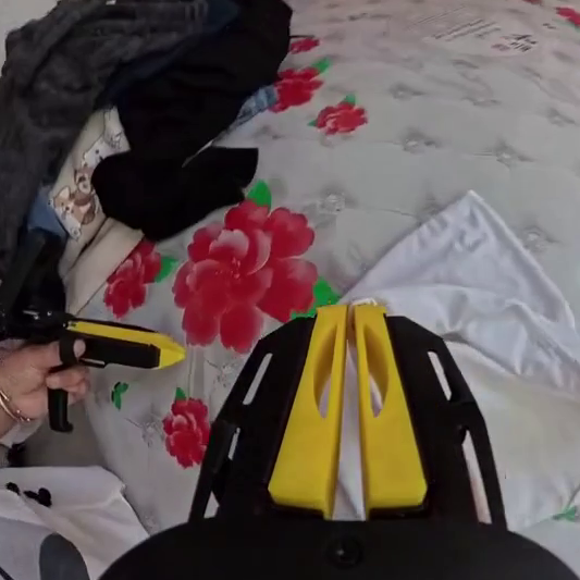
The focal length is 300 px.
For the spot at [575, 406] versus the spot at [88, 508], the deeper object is the spot at [88, 508].
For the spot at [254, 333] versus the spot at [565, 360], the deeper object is the spot at [254, 333].
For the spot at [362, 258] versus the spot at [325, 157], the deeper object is the spot at [325, 157].
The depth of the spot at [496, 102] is 33.7 cm.
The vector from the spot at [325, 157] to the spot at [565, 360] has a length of 37.4 cm.
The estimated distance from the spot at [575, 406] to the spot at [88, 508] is 59.5 cm.
